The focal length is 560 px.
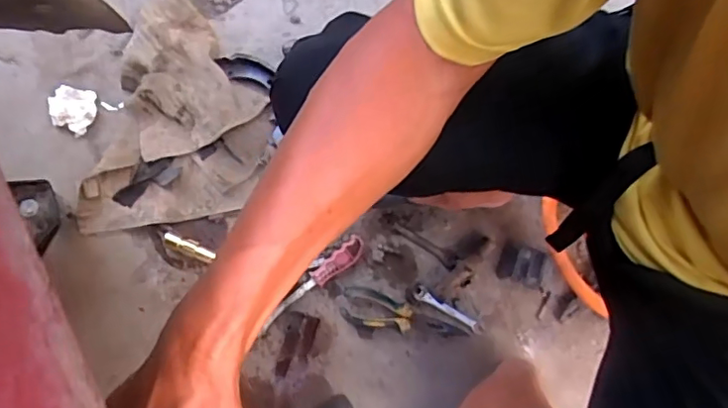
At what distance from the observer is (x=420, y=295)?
0.87 meters

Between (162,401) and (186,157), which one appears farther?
(186,157)

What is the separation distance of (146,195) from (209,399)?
2.174 ft

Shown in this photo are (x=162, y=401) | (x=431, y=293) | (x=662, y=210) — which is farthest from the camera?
(x=431, y=293)

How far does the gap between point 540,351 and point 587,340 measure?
0.07m

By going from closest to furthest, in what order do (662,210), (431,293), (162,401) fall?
(162,401) → (662,210) → (431,293)

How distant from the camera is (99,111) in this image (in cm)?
93.3

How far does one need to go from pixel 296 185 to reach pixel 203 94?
61.6 centimetres

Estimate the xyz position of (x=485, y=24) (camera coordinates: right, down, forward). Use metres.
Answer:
(0.069, -0.103, 0.321)

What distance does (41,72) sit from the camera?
93.9 centimetres

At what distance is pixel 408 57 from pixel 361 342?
2.026 feet

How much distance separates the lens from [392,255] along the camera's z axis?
0.91m

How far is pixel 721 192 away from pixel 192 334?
0.33 meters

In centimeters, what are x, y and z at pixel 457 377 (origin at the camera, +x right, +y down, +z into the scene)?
(14.5, 27.0, 87.2)

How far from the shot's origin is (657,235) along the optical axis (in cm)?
50.6

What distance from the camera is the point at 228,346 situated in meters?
0.30

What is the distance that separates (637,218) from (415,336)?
0.44 meters

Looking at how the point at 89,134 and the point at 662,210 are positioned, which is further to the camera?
the point at 89,134

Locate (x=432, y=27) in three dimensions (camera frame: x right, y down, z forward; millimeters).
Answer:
(41, -106, 337)

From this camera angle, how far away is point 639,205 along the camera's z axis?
508mm

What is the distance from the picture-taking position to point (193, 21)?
3.049 ft

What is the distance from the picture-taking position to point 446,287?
0.87m

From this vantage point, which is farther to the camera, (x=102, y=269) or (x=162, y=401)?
(x=102, y=269)
